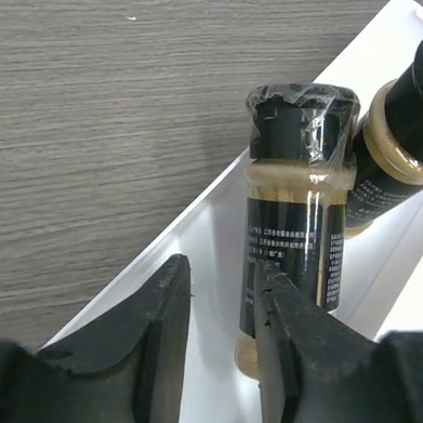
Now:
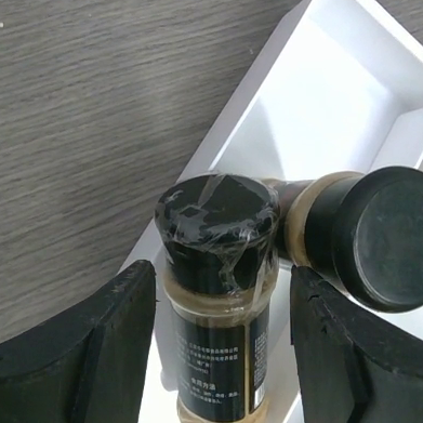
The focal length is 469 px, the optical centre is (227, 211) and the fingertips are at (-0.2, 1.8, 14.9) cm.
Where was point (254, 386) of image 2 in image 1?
[327, 295]
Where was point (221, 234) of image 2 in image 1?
[309, 87]
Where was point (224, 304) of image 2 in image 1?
[302, 172]
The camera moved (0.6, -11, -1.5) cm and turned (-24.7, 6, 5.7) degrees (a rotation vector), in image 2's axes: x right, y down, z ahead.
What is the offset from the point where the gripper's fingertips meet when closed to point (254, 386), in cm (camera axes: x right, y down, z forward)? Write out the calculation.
In image 1: (327, 295)
Lens distortion: small
With the camera's turn undone = (327, 295) rotated by (24.7, -6, -5.7) degrees = (275, 82)
Parallax in y = 82 - 386 = -304 px
Pixels from centre = 82 - 211 = -129 px
Depth = (focal length × move down - pixels from centre × move ahead) / parallax = (469 × (-11) - (-129) × (-1.5)) / (-304) = (-5159 - 193.5) / (-304) = -5352.5 / (-304) = 17.6 cm
Right of the camera = (x - centre x) × depth / focal length = (254 - 227) × 17.6 / 469 = 1.0 cm
Down from the camera = (y - centre y) × depth / focal length = (386 - 211) × 17.6 / 469 = 6.6 cm
From the fingertips = (right, down, depth) - fingertips = (1.0, 6.6, 17.6) - (-0.2, 1.8, 14.9) = (1.2, 4.8, 2.7) cm
Is that point where the fingertips would close? no
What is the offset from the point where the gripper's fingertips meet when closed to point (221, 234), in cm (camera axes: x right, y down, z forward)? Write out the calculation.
In image 1: (309, 87)
Lens distortion: small
With the camera's turn undone = (309, 87) rotated by (24.7, -6, -5.7) degrees = (245, -179)
Parallax in y = -179 - 234 = -413 px
Pixels from centre = -179 - 211 = -390 px
Depth = (focal length × move down - pixels from centre × move ahead) / parallax = (469 × (-11) - (-390) × (-1.5)) / (-413) = (-5159 - 585) / (-413) = -5744 / (-413) = 13.9 cm
Right of the camera = (x - centre x) × depth / focal length = (221 - 227) × 13.9 / 469 = -0.2 cm
Down from the camera = (y - centre y) × depth / focal length = (234 - 211) × 13.9 / 469 = 0.7 cm
From the fingertips = (right, down, depth) - fingertips = (-0.2, 0.7, 13.9) - (-0.2, 1.8, 14.9) = (0.0, -1.1, -1.0) cm
Is that point where the fingertips would close? maybe
